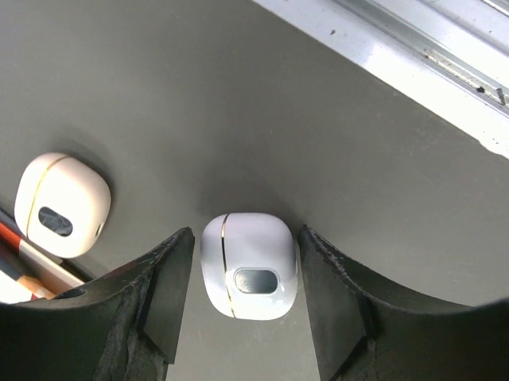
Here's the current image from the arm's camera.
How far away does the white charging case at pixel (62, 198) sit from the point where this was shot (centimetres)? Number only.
14.9
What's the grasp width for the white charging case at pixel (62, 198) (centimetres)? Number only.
4.4
